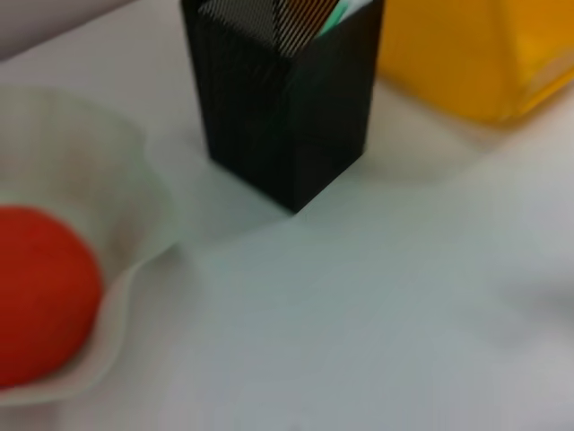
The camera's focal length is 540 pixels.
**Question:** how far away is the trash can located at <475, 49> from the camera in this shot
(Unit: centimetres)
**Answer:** I'd estimate 31.4 cm.

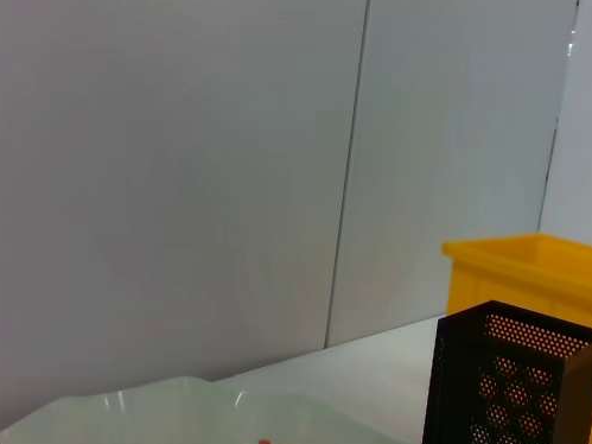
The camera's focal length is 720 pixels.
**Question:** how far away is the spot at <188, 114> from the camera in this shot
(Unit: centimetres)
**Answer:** I'd estimate 49.3 cm.

